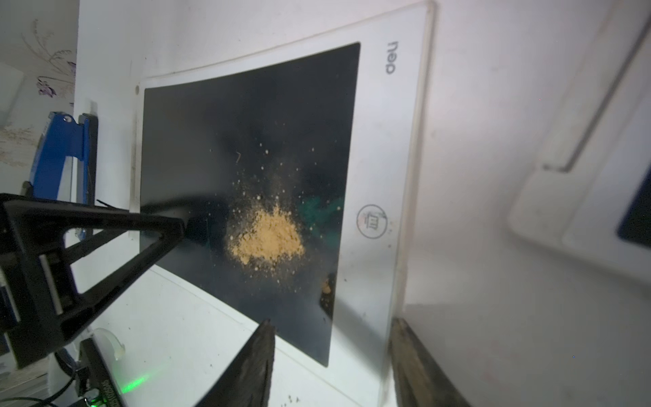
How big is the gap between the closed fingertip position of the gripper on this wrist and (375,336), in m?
0.020

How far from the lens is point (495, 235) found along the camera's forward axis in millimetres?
73

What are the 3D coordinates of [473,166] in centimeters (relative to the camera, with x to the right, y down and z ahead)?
(4.9, -1.1, 7.5)

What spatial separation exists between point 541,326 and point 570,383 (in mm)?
15

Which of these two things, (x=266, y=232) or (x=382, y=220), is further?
(x=266, y=232)

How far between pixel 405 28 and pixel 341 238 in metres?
0.080

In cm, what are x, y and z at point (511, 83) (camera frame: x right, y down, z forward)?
(5.6, -3.4, 6.9)

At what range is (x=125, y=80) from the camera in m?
0.219

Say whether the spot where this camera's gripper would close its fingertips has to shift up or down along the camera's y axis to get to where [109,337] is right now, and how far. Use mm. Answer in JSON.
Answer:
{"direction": "down", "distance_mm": 95}

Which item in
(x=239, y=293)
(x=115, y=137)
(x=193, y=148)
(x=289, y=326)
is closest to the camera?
(x=289, y=326)

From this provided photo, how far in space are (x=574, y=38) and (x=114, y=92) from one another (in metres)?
0.343

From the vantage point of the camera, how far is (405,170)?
86mm

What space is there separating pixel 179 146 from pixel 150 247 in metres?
0.071

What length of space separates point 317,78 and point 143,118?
0.186 metres

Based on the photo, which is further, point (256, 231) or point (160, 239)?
point (160, 239)

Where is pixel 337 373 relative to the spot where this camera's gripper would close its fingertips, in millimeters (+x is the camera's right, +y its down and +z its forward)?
(5, 23, 11)

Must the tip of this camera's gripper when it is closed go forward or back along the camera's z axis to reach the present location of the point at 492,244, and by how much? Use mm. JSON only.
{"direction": "back", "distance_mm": 21}

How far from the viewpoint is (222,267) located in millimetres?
148

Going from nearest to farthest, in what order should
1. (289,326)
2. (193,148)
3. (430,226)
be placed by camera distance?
(430,226) → (289,326) → (193,148)

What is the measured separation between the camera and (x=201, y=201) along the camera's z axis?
158mm

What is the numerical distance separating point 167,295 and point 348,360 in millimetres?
166

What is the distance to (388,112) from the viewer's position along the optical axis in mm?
89

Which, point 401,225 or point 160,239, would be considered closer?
point 401,225

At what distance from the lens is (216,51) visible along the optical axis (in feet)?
0.469

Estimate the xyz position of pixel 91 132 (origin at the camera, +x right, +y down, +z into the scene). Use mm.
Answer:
(-278, -77, 270)

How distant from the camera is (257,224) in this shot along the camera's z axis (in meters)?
0.129

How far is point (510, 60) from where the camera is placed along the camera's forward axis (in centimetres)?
6.9
